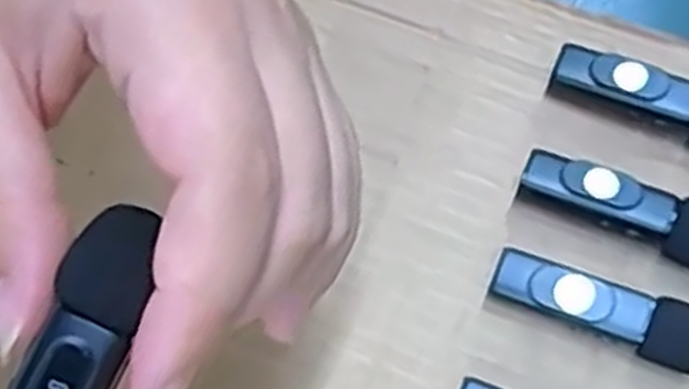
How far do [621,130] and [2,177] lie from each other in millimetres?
198

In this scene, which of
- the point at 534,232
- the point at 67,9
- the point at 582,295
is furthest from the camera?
the point at 534,232

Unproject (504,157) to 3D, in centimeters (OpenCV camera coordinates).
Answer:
(4.9, -1.1, 30.5)

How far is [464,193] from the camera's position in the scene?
303 mm

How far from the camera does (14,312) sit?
0.563 ft

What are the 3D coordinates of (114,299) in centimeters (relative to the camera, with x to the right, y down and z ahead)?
(-3.9, 1.8, 16.9)

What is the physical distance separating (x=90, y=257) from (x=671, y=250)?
183mm

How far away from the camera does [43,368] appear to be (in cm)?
16.8

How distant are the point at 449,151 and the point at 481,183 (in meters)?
0.014

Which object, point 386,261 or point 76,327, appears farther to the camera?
point 386,261

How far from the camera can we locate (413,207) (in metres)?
0.302

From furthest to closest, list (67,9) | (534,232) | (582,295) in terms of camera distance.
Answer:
(534,232), (582,295), (67,9)

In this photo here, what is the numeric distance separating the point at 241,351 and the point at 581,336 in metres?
0.100

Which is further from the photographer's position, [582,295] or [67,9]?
[582,295]

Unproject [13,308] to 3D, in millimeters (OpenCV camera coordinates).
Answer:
(-58, 20, 172)

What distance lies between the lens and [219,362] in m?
0.287

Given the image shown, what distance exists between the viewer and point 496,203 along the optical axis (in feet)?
0.989

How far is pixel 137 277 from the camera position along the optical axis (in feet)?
0.559

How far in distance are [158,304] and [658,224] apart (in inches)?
6.67

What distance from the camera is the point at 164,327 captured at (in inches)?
6.40

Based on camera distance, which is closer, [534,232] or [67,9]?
[67,9]

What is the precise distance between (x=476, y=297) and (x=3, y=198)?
0.157m

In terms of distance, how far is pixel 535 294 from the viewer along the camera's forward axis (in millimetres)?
278
